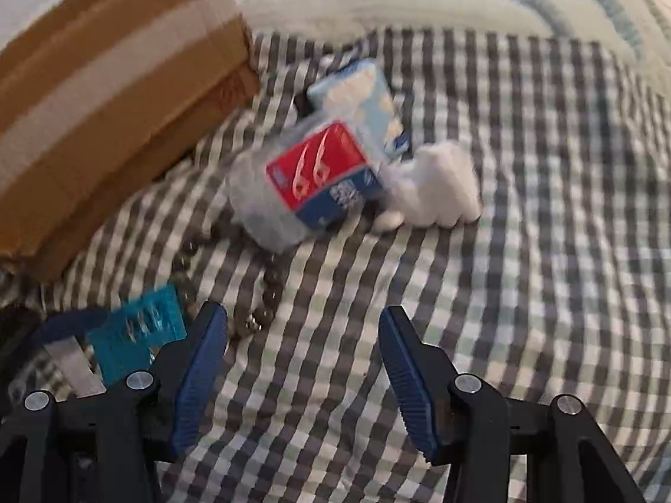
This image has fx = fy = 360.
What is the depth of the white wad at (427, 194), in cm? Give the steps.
Physical span ≈ 4.8 cm
Opposite edges: (426, 144), (429, 226)
Span in the image = √((429 − 426)² + (226 − 144)²) = 82 px
Depth = focal length × physical span ÷ span in the image = 360 × 4.8 ÷ 82 = 21.1 cm
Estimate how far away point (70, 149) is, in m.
0.208
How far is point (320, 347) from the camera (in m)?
0.200
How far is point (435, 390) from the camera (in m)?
0.074
